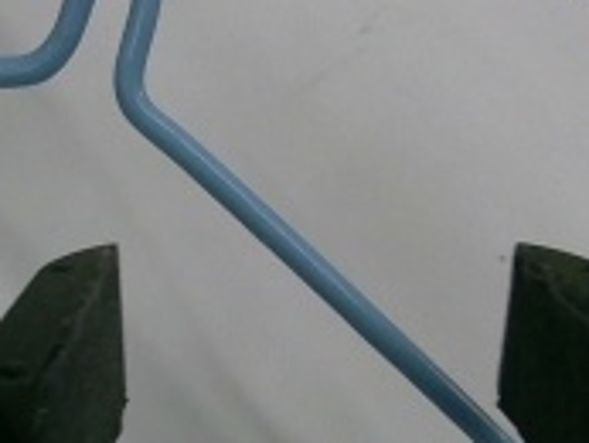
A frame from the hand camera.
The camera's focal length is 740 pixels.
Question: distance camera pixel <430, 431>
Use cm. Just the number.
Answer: 17

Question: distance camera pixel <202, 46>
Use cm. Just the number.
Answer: 22

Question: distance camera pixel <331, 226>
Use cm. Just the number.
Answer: 20

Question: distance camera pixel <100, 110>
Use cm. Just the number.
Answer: 20

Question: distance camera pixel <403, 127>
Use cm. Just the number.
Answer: 22

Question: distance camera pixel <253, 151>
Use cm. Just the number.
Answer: 20

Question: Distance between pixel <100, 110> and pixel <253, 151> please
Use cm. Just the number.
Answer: 4

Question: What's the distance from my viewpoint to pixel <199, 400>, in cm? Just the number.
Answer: 16

